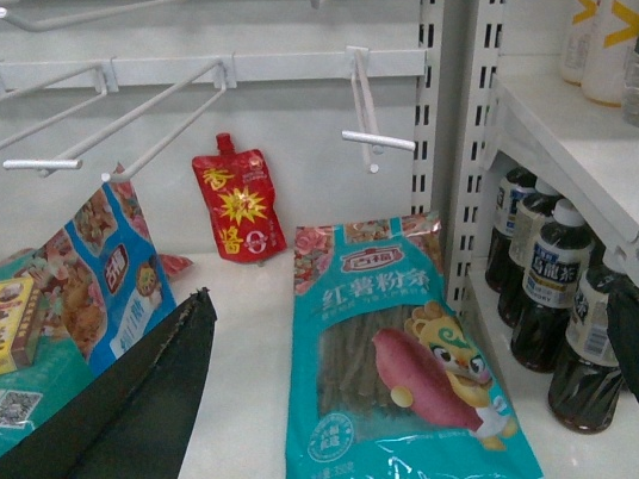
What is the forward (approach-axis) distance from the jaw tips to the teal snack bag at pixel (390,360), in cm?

23.2

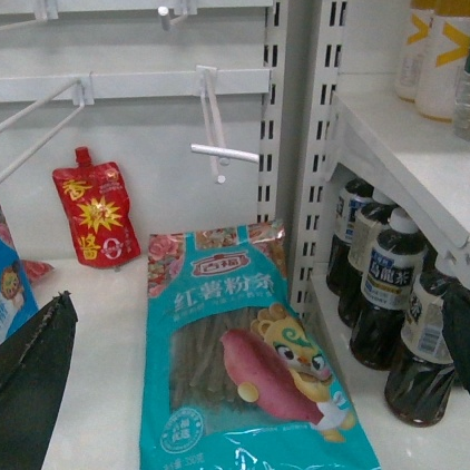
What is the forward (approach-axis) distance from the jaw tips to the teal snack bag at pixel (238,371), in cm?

21.8

